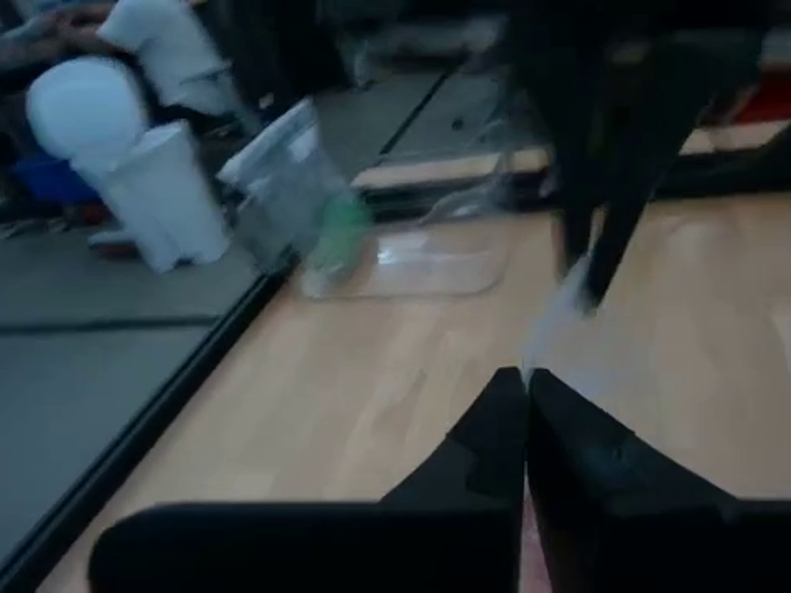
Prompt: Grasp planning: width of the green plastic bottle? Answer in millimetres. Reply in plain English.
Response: 47 mm wide.

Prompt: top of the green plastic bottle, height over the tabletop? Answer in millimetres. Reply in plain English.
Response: It reaches 51 mm.

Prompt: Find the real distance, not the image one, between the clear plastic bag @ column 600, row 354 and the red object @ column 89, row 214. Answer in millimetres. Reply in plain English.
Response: Around 3409 mm.

